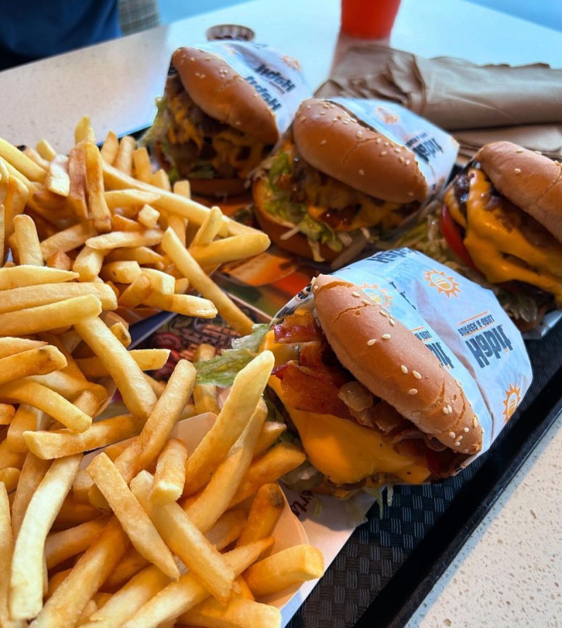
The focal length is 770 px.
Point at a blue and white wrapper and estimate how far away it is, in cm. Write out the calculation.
Pixel: (449, 329)
Opposite edges: (362, 259), (524, 393)
Apparent size = √((524 - 362)² + (393 - 259)²) = 210 px
Physical size ≈ 11.3 cm
Distance = focal length × physical size / apparent size = 770 × 11.3 / 210 = 41.4 cm
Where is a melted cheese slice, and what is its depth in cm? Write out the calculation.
Pixel: (343, 439)
Opposite edges: (262, 347), (419, 482)
Apparent size = √((419 - 262)² + (482 - 347)²) = 207 px
Physical size ≈ 10.4 cm
Distance = focal length × physical size / apparent size = 770 × 10.4 / 207 = 38.7 cm
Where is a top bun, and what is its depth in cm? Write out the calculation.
Pixel: (395, 364)
Opposite edges: (313, 284), (479, 449)
Apparent size = √((479 - 313)² + (449 - 284)²) = 234 px
Physical size ≈ 11.0 cm
Distance = focal length × physical size / apparent size = 770 × 11.0 / 234 = 36.2 cm
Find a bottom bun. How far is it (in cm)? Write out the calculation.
Pixel: (280, 230)
Opposite edges: (253, 204), (330, 261)
Apparent size = √((330 - 253)² + (261 - 204)²) = 96 px
Physical size ≈ 6.9 cm
Distance = focal length × physical size / apparent size = 770 × 6.9 / 96 = 55.3 cm
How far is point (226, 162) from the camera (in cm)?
58.8
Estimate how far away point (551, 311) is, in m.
0.518
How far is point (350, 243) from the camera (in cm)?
54.5
